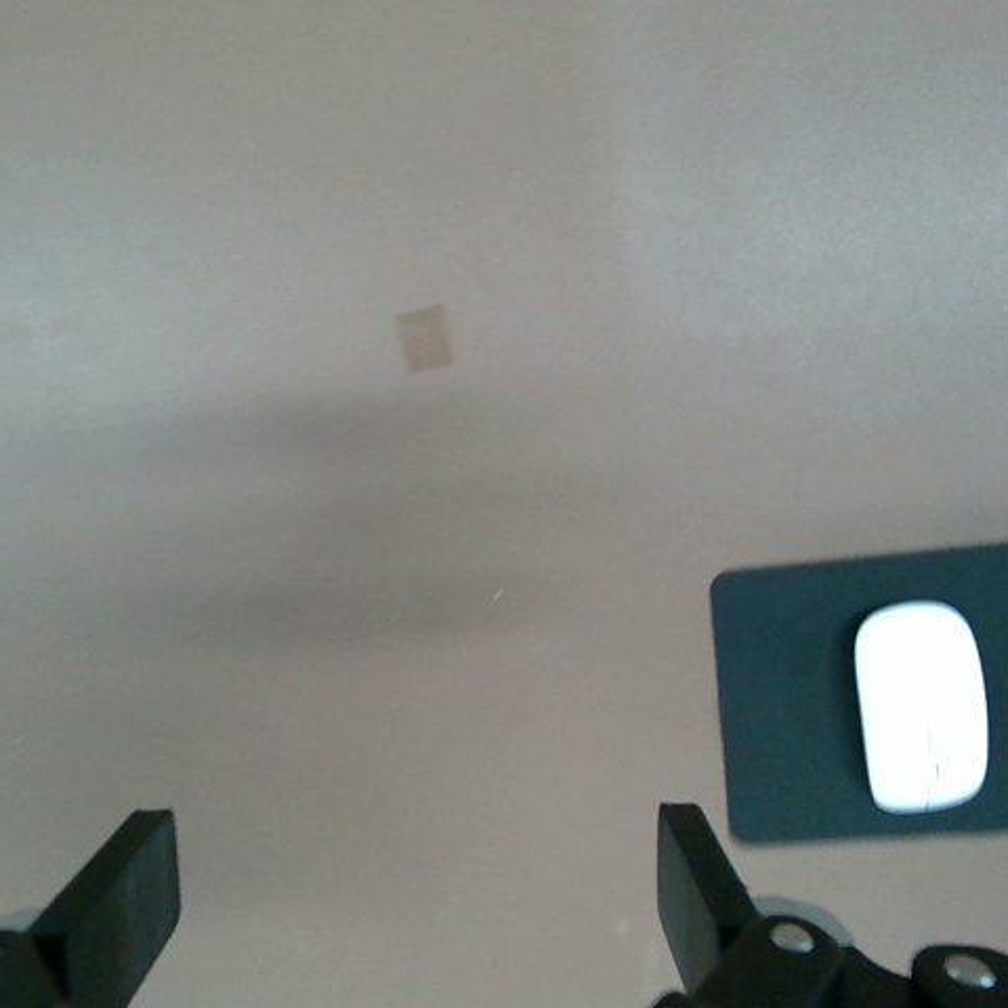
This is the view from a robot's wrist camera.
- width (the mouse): 6 cm
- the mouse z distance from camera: 40 cm
